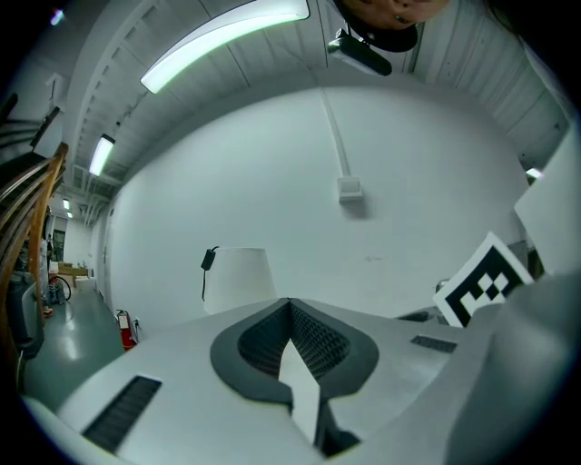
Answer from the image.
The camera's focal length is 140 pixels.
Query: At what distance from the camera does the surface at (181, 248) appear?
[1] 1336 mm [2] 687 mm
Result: 2
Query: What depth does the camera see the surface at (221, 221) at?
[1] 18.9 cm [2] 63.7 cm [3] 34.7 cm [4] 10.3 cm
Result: 2
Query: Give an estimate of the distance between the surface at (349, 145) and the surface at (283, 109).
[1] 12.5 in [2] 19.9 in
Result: 2
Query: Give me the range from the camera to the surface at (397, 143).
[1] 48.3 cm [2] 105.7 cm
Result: 1
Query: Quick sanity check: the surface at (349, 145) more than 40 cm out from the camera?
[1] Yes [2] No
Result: 1
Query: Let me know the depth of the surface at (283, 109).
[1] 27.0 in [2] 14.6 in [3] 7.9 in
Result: 1
